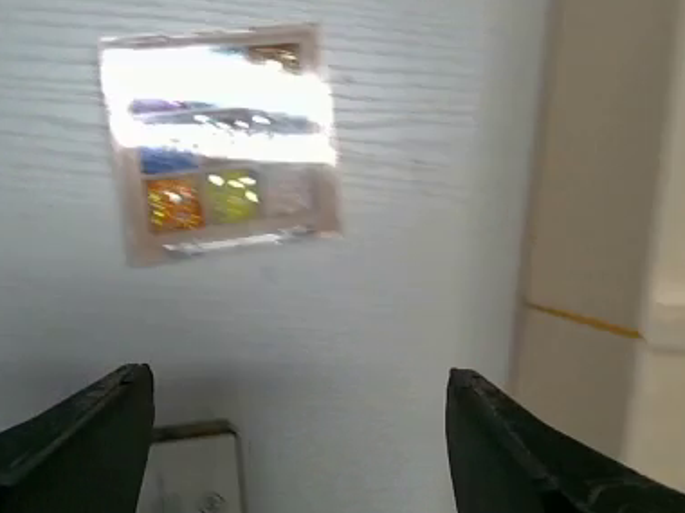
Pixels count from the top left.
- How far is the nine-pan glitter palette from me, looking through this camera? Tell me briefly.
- Roughly 9 inches from the viewpoint.
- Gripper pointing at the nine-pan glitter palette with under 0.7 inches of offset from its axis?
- No.
